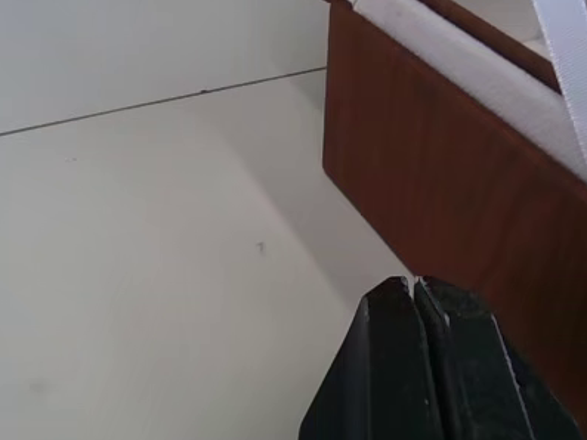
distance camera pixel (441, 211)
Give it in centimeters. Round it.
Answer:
13 centimeters
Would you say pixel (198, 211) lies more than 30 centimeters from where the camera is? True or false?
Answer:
False
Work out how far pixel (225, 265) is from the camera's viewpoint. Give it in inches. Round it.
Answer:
6 inches
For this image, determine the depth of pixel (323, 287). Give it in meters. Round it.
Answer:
0.15 meters
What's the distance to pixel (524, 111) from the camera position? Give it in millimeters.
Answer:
101 millimeters
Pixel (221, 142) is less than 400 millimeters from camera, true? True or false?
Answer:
True
